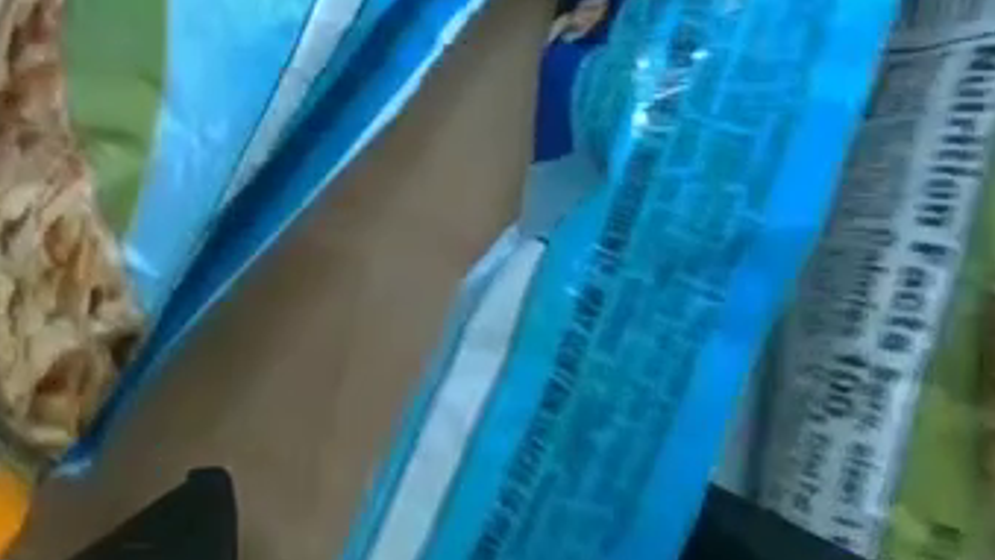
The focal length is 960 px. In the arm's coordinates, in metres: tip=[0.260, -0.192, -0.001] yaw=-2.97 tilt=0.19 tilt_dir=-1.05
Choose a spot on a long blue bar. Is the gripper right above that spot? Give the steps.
Long blue bar: pixel (609, 332)
Going straight down, the gripper lands at: (459, 520)
Offset right in the picture ≈ 0.012 m
Offset up in the picture ≈ 0.025 m
Picture right, in the arm's axes = (cos(yaw), sin(yaw)) = (cos(-2.97), sin(-2.97)) = (-0.985, -0.171)
Picture up, in the arm's axes = (-sin(yaw), cos(yaw)) = (0.171, -0.985)
Move = offset right · picture right + offset up · picture up = 0.012 · (-0.985, -0.171) + 0.025 · (0.171, -0.985) = (-0.008, -0.027) m
Target = tip + move = (0.260, -0.192) + (-0.008, -0.027) = (0.252, -0.219) m
Distance to move = √((-0.008)² + (-0.027)²) = 0.028 m
Lined up (within 0.02 m)? 0.028 ≥ 0.02, so no
